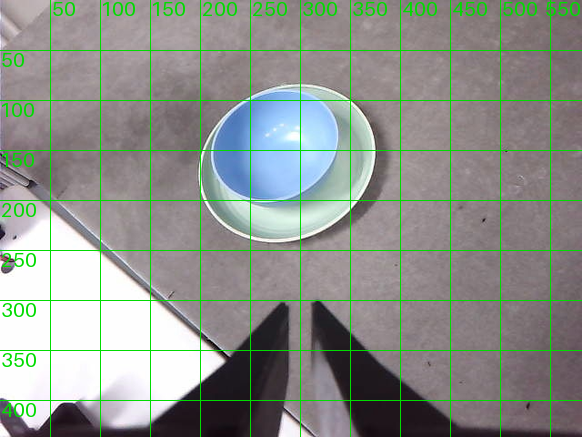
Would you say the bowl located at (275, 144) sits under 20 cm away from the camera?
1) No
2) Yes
1
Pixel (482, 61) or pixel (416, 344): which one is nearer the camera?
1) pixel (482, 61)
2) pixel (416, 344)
2
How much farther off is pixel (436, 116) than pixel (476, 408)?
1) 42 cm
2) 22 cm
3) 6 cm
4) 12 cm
4
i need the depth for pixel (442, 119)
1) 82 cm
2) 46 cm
2
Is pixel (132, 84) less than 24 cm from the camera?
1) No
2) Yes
1
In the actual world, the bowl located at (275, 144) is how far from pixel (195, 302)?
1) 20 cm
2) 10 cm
1
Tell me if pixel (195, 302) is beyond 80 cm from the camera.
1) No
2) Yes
1
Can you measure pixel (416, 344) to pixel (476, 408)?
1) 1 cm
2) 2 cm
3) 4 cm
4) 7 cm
4
